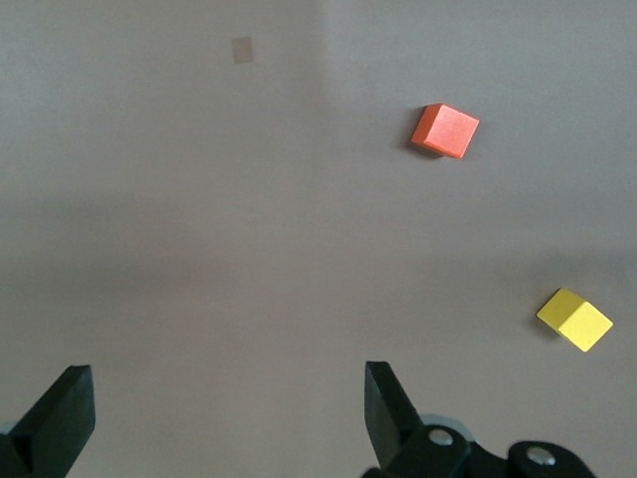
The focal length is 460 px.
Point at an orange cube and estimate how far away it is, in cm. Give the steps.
Pixel: (445, 128)
Edges: (421, 119), (469, 141)
Apparent size = sqrt((469 - 421)^2 + (141 - 119)^2) = 53 px
Real size ≈ 5.9 cm
Depth = focal length * real size / apparent size = 460 * 5.9 / 53 = 51.2 cm
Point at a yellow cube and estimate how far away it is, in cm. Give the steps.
Pixel: (567, 312)
Edges: (561, 335), (588, 303)
Apparent size = sqrt((588 - 561)^2 + (335 - 303)^2) = 42 px
Real size ≈ 5.0 cm
Depth = focal length * real size / apparent size = 460 * 5.0 / 42 = 54.8 cm
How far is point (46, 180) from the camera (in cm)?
57.2
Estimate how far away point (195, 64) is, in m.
0.551
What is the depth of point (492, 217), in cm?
58.2
